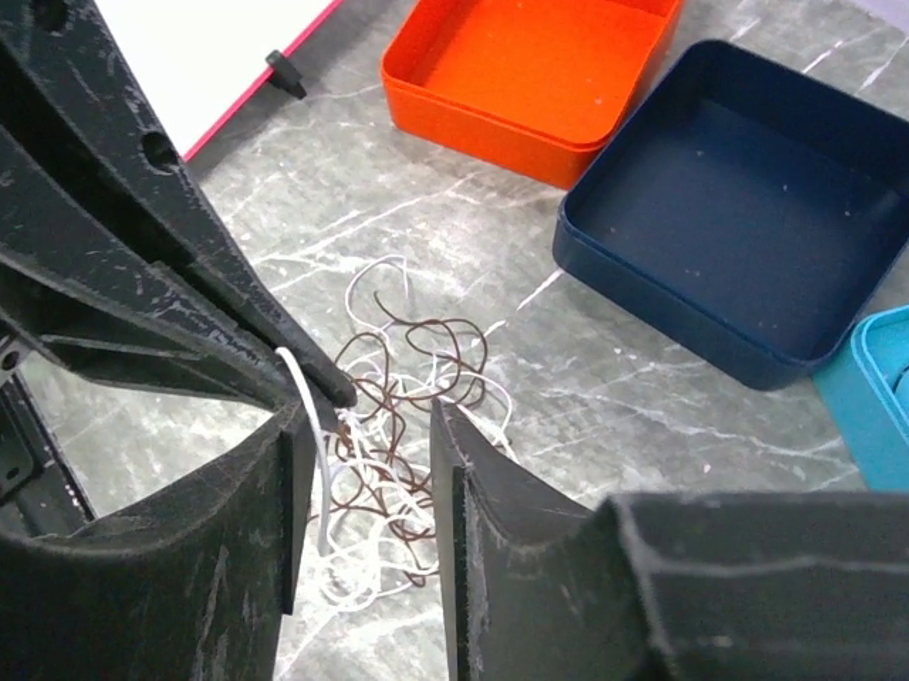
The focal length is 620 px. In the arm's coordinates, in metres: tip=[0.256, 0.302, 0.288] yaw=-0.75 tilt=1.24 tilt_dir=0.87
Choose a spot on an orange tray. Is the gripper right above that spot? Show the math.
Orange tray: pixel (516, 77)
Spot straight below the gripper: (451, 513)
Error right in the picture ≈ 0.067 m
Error up in the picture ≈ 0.346 m
Picture right, in the arm's axes = (cos(yaw), sin(yaw)) = (cos(-0.75), sin(-0.75)) = (0.732, -0.682)
Picture up, in the arm's axes = (-sin(yaw), cos(yaw)) = (0.682, 0.732)
Move = error right × picture right + error up × picture up = 0.067 × (0.732, -0.682) + 0.346 × (0.682, 0.732) = (0.285, 0.208) m
Target = tip + move = (0.256, 0.302) + (0.285, 0.208) = (0.541, 0.510) m
Length of the move = √(0.285² + 0.208²) = 0.353 m
Lined up (within 0.02 m)? 0.353 ≥ 0.02, so no
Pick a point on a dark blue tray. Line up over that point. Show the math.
Dark blue tray: pixel (759, 190)
Spot straight below the gripper: (451, 513)
Error right in the picture ≈ 0.231 m
Error up in the picture ≈ 0.221 m
Picture right, in the arm's axes = (cos(yaw), sin(yaw)) = (cos(-0.75), sin(-0.75)) = (0.732, -0.682)
Picture up, in the arm's axes = (-sin(yaw), cos(yaw)) = (0.682, 0.732)
Move = error right × picture right + error up × picture up = 0.231 × (0.732, -0.682) + 0.221 × (0.682, 0.732) = (0.320, 0.004) m
Target = tip + move = (0.256, 0.302) + (0.320, 0.004) = (0.576, 0.306) m
Length of the move = √(0.320² + 0.004²) = 0.320 m
Lined up before moving (within 0.02 m)? 0.320 ≥ 0.02, so no
